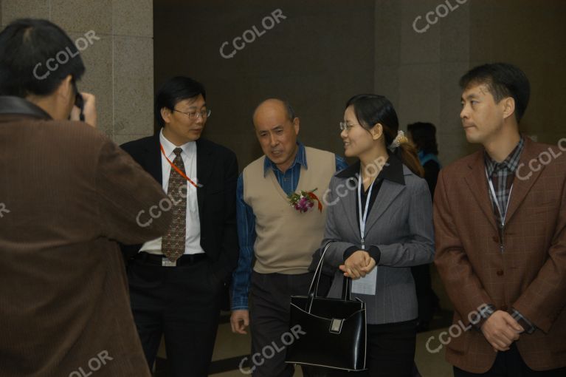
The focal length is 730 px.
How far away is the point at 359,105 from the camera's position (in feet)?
11.5

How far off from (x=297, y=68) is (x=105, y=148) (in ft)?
27.6

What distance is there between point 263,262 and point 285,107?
33.4 inches

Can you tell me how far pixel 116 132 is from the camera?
5.08 meters

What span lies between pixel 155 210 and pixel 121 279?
269mm

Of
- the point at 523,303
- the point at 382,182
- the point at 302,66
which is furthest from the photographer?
the point at 302,66

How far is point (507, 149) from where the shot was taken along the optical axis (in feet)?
10.2

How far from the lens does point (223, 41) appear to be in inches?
429

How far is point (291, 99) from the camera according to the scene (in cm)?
1042

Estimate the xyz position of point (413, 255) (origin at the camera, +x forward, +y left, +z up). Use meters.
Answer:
(3.27, -0.59, -0.30)

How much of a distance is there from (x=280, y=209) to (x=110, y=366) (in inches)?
68.6

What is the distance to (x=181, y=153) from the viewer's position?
391 cm

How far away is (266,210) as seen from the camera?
3850mm

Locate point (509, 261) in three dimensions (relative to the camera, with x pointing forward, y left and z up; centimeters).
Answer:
(299, -93, -30)

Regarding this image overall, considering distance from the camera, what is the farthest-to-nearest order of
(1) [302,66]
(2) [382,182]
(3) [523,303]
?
(1) [302,66] > (2) [382,182] > (3) [523,303]

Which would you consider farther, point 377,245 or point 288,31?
point 288,31

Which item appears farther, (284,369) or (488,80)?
(284,369)

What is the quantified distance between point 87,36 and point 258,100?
19.0 ft

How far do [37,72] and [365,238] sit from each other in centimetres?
177

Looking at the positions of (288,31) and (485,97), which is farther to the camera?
(288,31)

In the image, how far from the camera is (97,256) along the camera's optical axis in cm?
219

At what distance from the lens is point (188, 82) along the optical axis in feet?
13.0

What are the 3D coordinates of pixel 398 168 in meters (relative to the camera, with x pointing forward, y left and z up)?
(3.45, -0.55, 0.10)
